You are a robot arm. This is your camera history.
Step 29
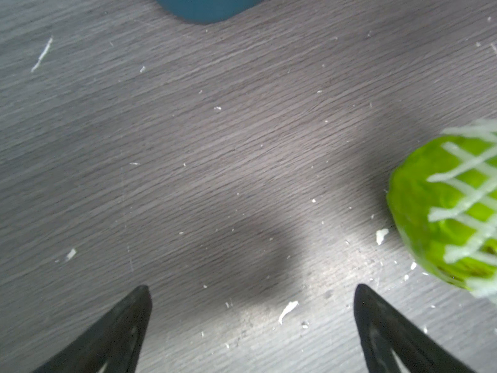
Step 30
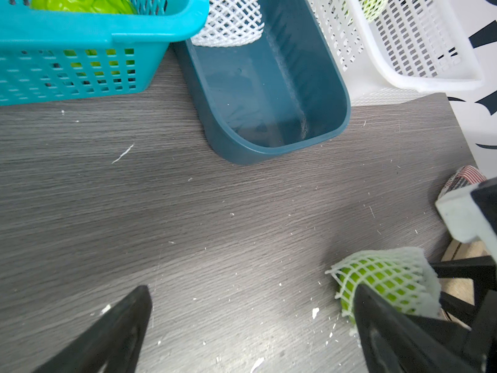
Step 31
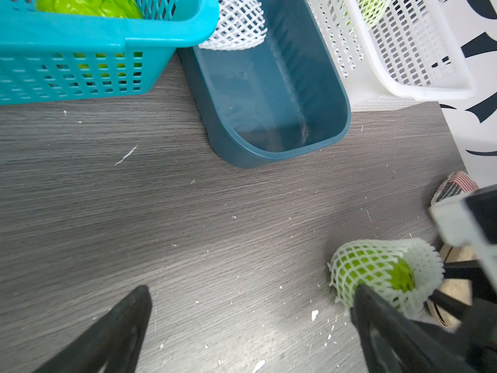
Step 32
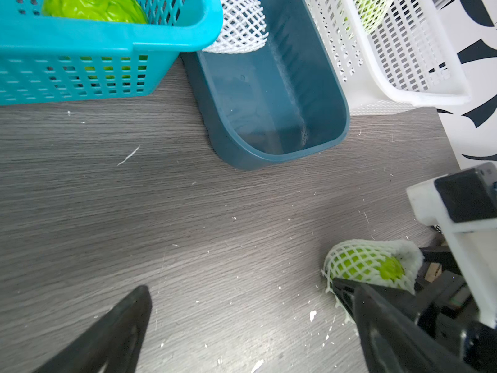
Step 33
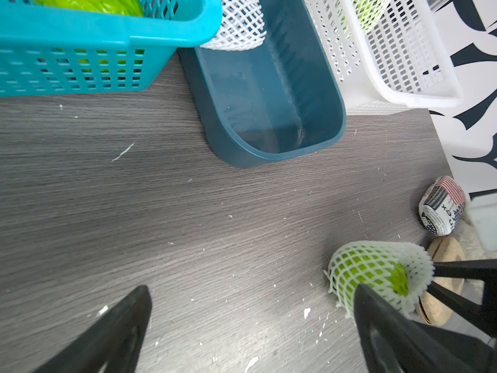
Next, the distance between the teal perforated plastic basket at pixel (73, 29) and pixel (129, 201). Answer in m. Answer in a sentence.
The real-world distance between the teal perforated plastic basket at pixel (73, 29) and pixel (129, 201) is approximately 0.119 m.
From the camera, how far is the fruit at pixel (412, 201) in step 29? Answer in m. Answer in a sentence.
The fruit at pixel (412, 201) in step 29 sits 0.105 m from the camera.
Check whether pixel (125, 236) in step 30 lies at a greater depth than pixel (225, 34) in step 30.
no
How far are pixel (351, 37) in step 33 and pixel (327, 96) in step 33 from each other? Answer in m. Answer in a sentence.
Taking depth into account, pixel (351, 37) in step 33 and pixel (327, 96) in step 33 are 0.059 m apart.
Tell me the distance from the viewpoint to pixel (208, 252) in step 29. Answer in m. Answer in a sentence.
Seen from the camera, pixel (208, 252) in step 29 lies at a depth of 0.127 m.
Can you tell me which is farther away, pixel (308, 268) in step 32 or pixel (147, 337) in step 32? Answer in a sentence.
Comparing pixel (147, 337) in step 32 and pixel (308, 268) in step 32, the more distant object is pixel (308, 268) in step 32.
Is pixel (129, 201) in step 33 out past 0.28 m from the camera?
no
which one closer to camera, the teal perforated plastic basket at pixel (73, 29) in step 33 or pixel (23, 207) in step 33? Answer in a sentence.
For the teal perforated plastic basket at pixel (73, 29) in step 33 versus pixel (23, 207) in step 33, closer to the camera is the teal perforated plastic basket at pixel (73, 29) in step 33.
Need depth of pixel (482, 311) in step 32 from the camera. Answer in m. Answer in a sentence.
Measured from the camera, pixel (482, 311) in step 32 is 0.136 m away.
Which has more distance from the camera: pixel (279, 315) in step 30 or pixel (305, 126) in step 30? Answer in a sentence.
Of pixel (305, 126) in step 30 and pixel (279, 315) in step 30, the camera is farther from pixel (305, 126) in step 30.
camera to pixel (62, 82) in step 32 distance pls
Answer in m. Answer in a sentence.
Relative to the camera, pixel (62, 82) in step 32 sits at a depth of 0.140 m.
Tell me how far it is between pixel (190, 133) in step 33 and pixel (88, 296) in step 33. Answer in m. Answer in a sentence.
The straight-line distance between pixel (190, 133) in step 33 and pixel (88, 296) in step 33 is 0.153 m.
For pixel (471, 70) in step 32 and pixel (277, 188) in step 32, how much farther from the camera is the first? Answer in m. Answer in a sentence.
From the viewpoint, pixel (471, 70) in step 32 is farther than pixel (277, 188) in step 32 by approximately 0.253 m.
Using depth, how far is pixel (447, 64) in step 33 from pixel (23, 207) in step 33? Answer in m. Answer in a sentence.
The distance separating pixel (447, 64) in step 33 and pixel (23, 207) in step 33 is roughly 0.564 m.
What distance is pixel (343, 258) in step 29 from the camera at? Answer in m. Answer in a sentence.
Pixel (343, 258) in step 29 appears at a camera distance of 0.133 m.
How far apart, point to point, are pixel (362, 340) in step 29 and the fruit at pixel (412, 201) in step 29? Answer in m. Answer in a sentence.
A string stretched from pixel (362, 340) in step 29 to the fruit at pixel (412, 201) in step 29 would measure 0.066 m.
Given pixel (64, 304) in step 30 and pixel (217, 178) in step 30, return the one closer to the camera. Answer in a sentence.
Depth-wise, of pixel (64, 304) in step 30 and pixel (217, 178) in step 30, the nearer is pixel (64, 304) in step 30.
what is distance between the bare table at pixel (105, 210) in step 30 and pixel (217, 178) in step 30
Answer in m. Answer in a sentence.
The direct distance between the bare table at pixel (105, 210) in step 30 and pixel (217, 178) in step 30 works out to 0.099 m.
